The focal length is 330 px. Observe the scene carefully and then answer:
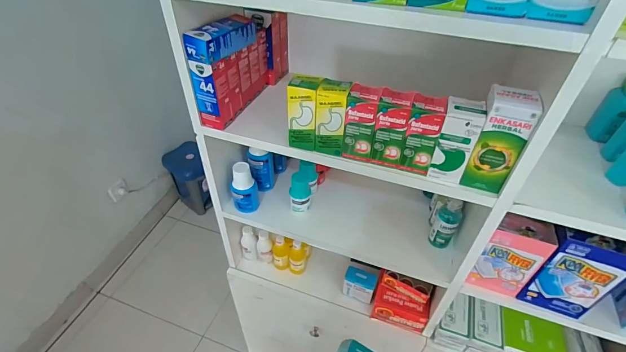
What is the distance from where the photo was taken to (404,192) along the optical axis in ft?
2.442

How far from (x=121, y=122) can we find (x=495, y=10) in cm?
150.4

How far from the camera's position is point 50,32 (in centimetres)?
102.5

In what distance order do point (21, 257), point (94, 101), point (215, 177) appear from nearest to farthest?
point (215, 177), point (21, 257), point (94, 101)

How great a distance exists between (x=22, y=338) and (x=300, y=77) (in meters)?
1.510

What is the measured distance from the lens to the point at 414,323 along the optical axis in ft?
2.402

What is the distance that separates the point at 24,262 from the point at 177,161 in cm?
73.5

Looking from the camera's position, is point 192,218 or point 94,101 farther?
point 192,218

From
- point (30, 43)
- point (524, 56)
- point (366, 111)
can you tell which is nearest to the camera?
point (366, 111)

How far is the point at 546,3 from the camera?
1.067ft

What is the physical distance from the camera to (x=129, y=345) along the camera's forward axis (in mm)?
1369

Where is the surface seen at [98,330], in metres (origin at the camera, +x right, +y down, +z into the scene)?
(-0.906, 0.653, 1.405)

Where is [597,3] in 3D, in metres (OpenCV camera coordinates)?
(0.269, -0.163, 0.314)

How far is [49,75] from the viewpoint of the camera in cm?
106.2

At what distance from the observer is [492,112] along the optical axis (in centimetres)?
39.6

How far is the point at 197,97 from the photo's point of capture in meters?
0.534

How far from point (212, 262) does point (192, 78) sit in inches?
47.51

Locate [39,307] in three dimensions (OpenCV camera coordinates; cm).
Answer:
(-105.0, 50.4, 127.5)

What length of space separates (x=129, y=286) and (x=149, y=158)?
613 mm

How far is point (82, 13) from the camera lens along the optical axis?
1.106m

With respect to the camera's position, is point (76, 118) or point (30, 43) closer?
point (30, 43)

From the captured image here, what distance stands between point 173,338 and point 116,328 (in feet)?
0.874

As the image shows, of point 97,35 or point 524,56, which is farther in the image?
point 97,35
